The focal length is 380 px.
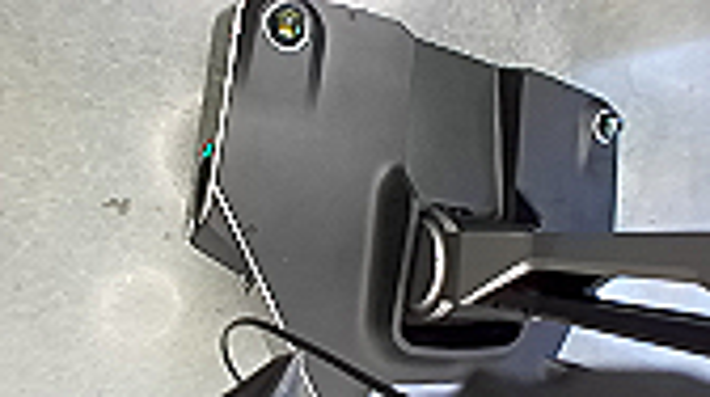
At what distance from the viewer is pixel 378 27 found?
492 millimetres

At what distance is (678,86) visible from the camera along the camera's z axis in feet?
3.802

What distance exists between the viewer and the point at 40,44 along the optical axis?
606mm

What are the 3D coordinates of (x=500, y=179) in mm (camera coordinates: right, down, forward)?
(224, -30, 589)

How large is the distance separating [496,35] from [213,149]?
0.777 m

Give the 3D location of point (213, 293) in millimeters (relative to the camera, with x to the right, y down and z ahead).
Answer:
(-268, 180, 726)

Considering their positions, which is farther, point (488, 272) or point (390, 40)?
point (390, 40)

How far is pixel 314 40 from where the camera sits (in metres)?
0.454

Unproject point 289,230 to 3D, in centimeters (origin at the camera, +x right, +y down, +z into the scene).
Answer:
(-7.3, 3.5, 42.8)

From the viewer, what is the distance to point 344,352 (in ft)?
1.445

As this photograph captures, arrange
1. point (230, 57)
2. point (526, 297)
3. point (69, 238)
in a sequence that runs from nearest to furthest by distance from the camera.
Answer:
1. point (526, 297)
2. point (230, 57)
3. point (69, 238)

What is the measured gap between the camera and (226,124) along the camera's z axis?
1.360 ft

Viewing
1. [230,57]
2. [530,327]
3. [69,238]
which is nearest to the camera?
[230,57]

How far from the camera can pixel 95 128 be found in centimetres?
64.2

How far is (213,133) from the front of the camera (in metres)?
0.433

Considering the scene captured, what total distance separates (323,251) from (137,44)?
506mm

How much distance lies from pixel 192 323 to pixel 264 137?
0.464 meters

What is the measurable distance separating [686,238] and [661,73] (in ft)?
3.840

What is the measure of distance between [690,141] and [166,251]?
1.517m

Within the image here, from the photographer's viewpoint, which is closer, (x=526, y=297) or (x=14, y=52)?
(x=526, y=297)

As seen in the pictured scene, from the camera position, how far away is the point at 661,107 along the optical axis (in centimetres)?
114.2

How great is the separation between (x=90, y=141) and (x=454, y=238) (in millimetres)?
612

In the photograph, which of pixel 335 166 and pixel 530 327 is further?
pixel 530 327
